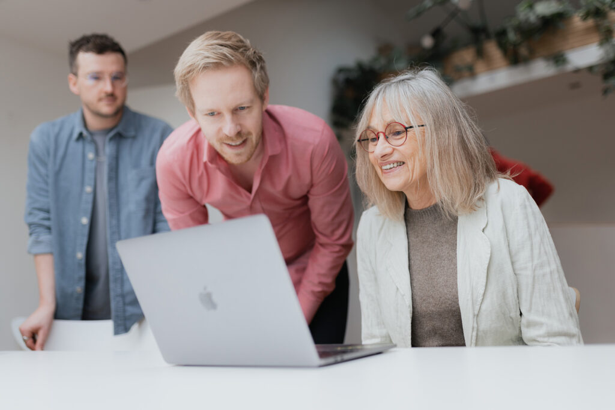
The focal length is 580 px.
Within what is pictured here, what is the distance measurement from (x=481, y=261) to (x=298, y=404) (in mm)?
887

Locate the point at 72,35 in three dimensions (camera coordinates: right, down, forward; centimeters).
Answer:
(-123, -89, 301)

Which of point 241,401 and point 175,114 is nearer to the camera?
point 241,401

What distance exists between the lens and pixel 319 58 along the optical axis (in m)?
5.45

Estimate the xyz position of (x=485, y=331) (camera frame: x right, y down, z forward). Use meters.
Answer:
(0.45, 0.32, 1.46)

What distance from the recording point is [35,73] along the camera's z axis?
3.19 meters

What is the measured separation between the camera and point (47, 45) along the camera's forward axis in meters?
3.14

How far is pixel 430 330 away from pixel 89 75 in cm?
171

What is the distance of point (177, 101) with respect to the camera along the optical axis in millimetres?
3334

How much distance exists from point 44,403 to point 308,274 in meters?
1.19

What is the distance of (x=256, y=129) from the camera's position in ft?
5.64

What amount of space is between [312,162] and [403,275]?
0.48 metres

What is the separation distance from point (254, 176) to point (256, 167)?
0.03m

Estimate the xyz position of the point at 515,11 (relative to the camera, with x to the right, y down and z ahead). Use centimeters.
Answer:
(249, -232, 690)

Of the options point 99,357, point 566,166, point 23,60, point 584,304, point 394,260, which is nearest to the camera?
point 99,357

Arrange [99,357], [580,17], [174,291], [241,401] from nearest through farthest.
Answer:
[241,401], [174,291], [99,357], [580,17]

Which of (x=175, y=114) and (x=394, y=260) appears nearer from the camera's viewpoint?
(x=394, y=260)

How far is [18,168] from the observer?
3119 mm

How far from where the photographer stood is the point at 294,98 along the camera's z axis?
5.03 m

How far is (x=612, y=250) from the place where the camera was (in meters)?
1.98

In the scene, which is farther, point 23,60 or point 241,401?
point 23,60

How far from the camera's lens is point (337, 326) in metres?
2.03

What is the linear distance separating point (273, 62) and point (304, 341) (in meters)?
4.09
